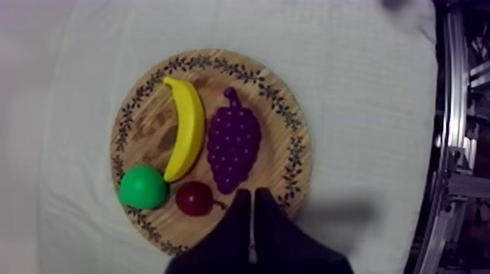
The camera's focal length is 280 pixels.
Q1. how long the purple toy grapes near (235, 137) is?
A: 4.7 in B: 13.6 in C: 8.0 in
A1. A: 4.7 in

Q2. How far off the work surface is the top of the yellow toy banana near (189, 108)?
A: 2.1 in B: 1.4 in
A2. B: 1.4 in

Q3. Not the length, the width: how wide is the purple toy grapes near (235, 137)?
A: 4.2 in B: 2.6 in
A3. B: 2.6 in

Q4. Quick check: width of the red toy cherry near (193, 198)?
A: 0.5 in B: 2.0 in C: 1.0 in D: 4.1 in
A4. B: 2.0 in

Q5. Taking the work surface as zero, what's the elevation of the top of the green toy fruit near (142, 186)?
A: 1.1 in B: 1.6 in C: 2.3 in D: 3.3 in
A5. C: 2.3 in

